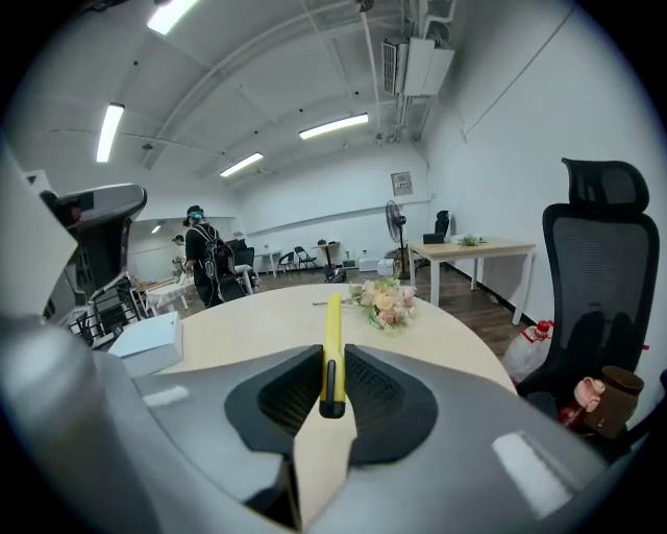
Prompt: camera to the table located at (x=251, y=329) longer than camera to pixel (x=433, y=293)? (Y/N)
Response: N.

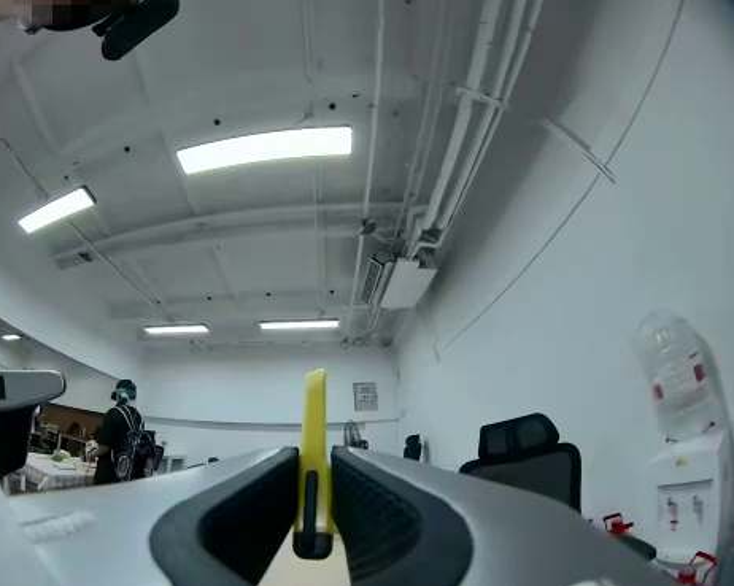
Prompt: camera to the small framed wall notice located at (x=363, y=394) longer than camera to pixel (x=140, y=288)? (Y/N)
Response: Y.

